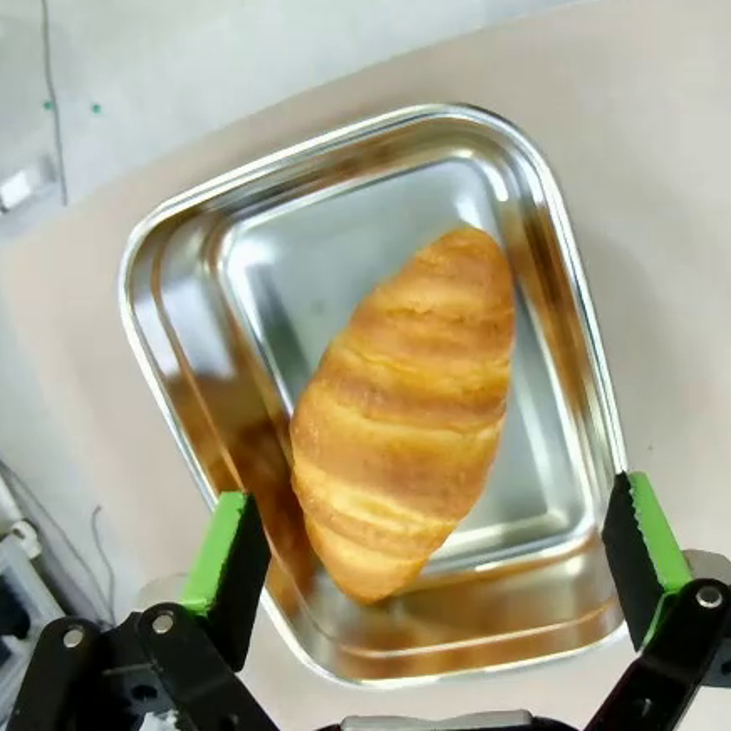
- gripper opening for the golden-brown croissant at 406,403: 6.2 centimetres.
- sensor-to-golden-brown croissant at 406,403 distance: 17.6 centimetres.
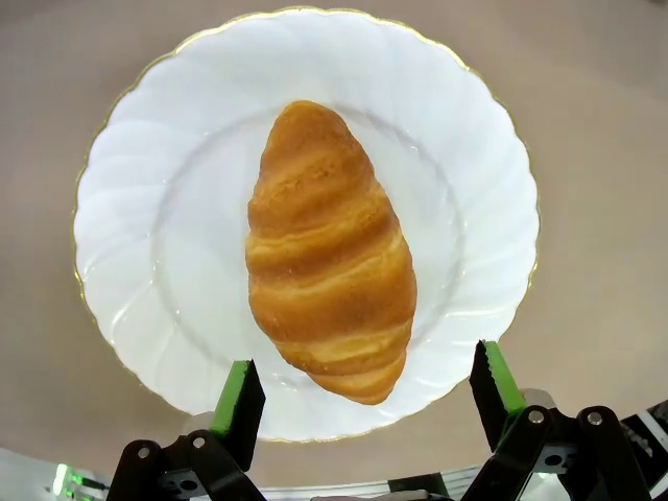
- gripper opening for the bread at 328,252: 6.5 centimetres.
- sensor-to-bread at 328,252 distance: 13.3 centimetres.
